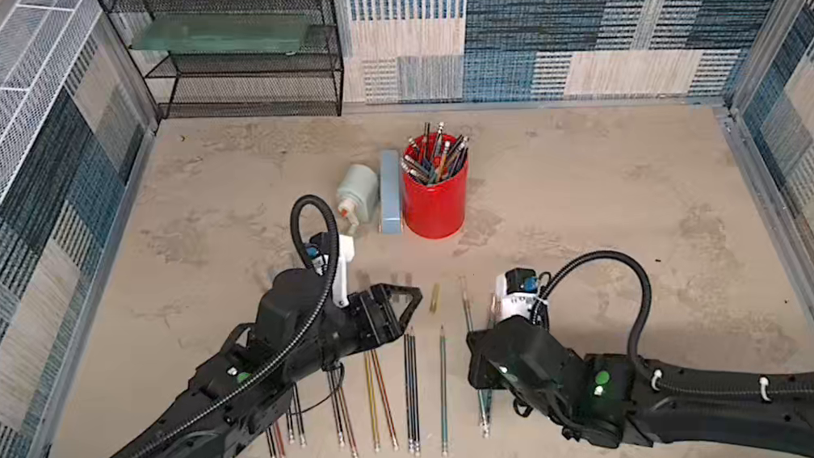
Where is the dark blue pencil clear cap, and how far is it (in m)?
(409, 355), 0.906 m
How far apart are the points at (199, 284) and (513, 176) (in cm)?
57.1
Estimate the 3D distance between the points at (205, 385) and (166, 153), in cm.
69.7
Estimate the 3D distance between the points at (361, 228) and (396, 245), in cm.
7.3
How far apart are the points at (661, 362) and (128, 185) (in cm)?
100.7
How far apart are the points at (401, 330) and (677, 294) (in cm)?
50.7
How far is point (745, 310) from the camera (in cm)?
95.3
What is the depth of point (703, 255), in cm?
101.9
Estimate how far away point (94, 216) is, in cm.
106.4
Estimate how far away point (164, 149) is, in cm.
119.1
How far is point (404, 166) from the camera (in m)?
0.919
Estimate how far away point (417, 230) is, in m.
1.045
